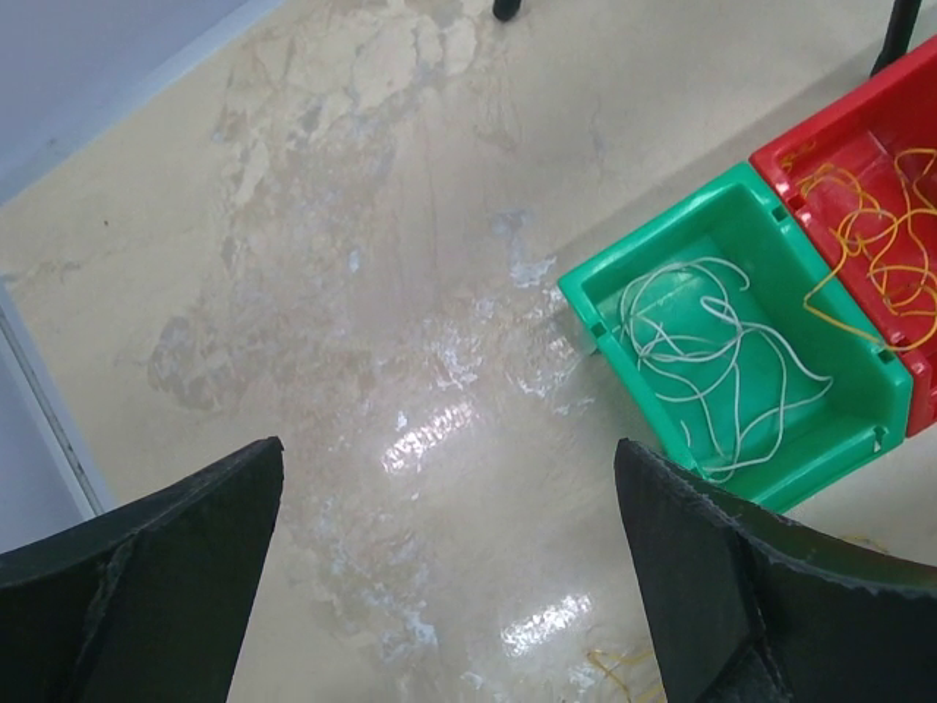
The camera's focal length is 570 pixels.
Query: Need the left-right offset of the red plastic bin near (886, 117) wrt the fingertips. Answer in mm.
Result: right by 257mm
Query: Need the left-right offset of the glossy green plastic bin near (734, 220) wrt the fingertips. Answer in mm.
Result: right by 156mm
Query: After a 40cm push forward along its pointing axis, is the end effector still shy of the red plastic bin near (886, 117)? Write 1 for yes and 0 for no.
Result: 0
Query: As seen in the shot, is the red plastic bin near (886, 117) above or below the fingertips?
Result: above
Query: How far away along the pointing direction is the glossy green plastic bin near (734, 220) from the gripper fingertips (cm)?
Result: ~19.3cm
